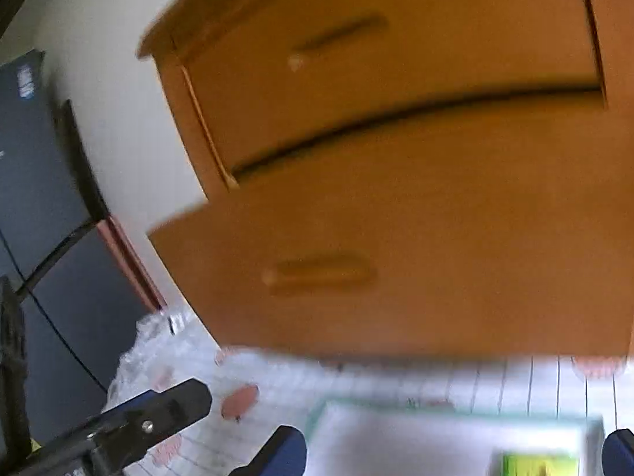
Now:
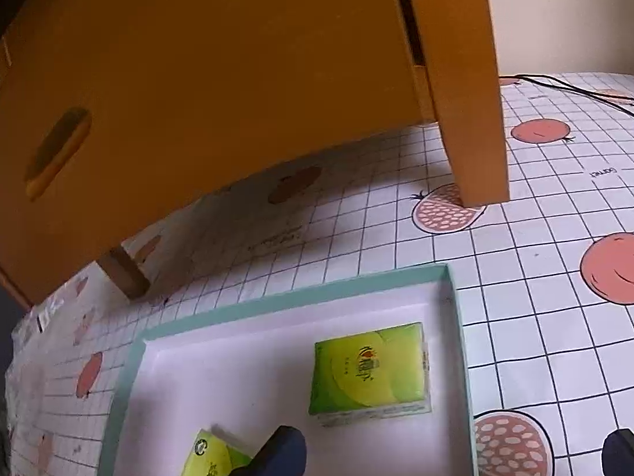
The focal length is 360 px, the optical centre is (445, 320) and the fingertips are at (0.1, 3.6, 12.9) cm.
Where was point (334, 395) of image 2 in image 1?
out of view
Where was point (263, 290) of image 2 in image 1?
[445, 393]
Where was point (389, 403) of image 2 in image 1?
out of view
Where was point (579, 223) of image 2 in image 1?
out of view
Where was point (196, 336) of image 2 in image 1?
[381, 414]
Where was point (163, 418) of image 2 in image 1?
[348, 472]
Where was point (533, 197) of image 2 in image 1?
out of view
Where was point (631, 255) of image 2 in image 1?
out of view
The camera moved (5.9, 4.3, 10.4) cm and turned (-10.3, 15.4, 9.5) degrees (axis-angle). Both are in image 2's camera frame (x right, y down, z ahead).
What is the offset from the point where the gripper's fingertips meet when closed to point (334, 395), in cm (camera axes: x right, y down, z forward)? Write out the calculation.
Match in image 1: out of view, so can't triangulate
Depth ≈ 18.8 cm
Right of the camera ≈ -6.1 cm
Down from the camera ≈ 4.1 cm
Offset = (right, down, depth) - fingertips = (-6.1, 4.1, 18.8) - (0.1, 3.6, 12.9) = (-6.2, 0.5, 5.9) cm
If I closed now, would that point be between the fingertips? no
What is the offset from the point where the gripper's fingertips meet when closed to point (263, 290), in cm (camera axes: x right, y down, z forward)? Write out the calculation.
Match in image 1: (445, 393)
Lens distortion: too large to triangulate
Depth ≈ 28.5 cm
Right of the camera ≈ -15.9 cm
Down from the camera ≈ -2.6 cm
Offset = (right, down, depth) - fingertips = (-15.9, -2.6, 28.5) - (0.1, 3.6, 12.9) = (-16.0, -6.2, 15.6) cm
If I closed now, would that point be between the fingertips? no
